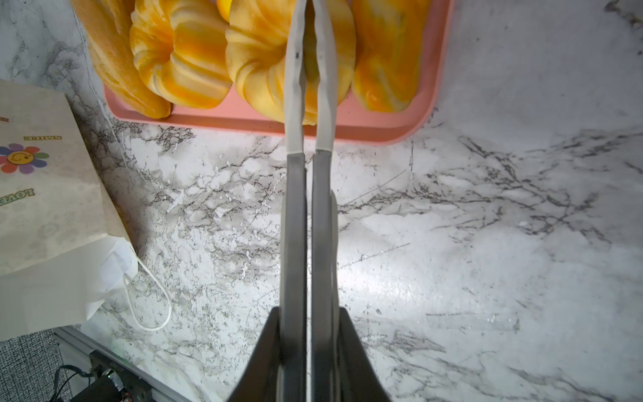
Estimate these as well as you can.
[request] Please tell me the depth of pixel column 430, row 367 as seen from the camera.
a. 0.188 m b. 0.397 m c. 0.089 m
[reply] a
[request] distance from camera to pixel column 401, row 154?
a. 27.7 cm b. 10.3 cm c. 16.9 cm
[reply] c
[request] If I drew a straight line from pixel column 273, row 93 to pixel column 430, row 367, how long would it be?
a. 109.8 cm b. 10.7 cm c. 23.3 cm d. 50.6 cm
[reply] c
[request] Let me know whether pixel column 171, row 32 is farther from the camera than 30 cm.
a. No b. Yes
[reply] a
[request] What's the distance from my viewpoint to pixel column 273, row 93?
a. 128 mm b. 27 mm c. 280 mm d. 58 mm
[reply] a
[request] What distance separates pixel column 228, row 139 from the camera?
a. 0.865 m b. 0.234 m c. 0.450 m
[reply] b
